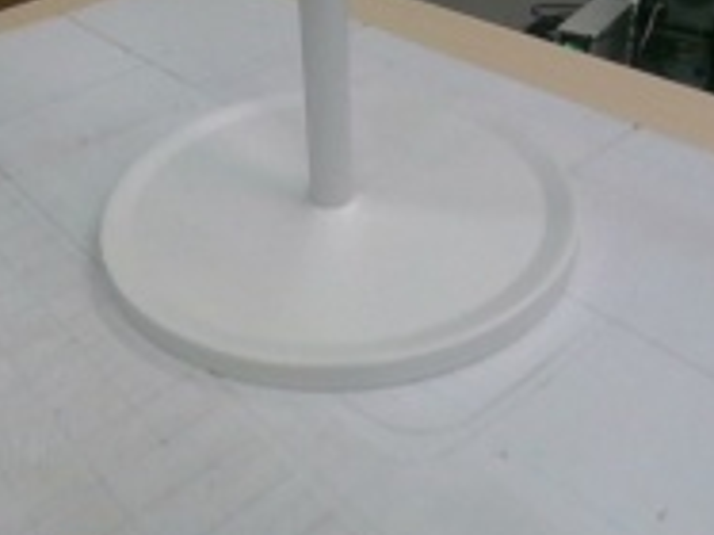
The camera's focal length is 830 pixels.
Q1. Camera-to-point at column 635, row 9 range? Round it.
A1. It's about 179 centimetres away.

Q2. Camera-to-point at column 215, row 357 range? Round it.
A2. It's about 30 centimetres away.

Q3. Camera-to-point at column 429, row 372 range? Round it.
A3. It's about 30 centimetres away.

Q4. Camera-to-point at column 383, row 43 range? Round it.
A4. It's about 52 centimetres away.

Q5. Camera-to-point at column 498, row 319 range? Round it.
A5. It's about 31 centimetres away.

Q6. Camera-to-point at column 651, row 51 range? Round it.
A6. It's about 169 centimetres away.

Q7. Distance, the point at column 635, row 9 to the point at column 651, row 51? Round it.
A7. Straight line: 15 centimetres.

